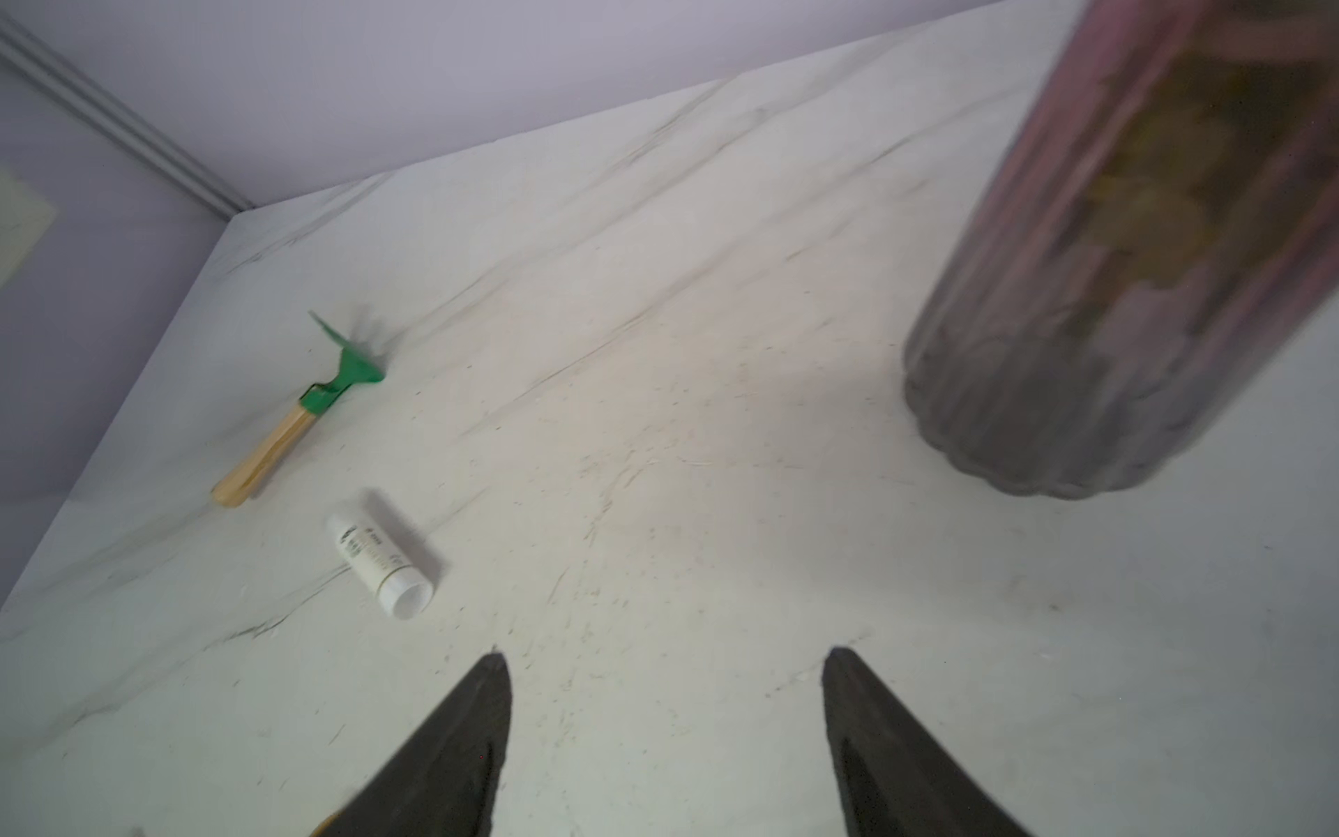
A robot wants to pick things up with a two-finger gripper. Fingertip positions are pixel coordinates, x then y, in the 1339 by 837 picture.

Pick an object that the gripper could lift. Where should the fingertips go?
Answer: [[322, 372], [332, 430]]

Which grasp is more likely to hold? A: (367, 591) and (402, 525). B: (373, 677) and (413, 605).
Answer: A

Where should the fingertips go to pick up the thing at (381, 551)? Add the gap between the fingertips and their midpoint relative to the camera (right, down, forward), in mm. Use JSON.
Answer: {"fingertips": [[355, 580], [398, 518]], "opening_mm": 44, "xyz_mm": [-191, 88, 314]}

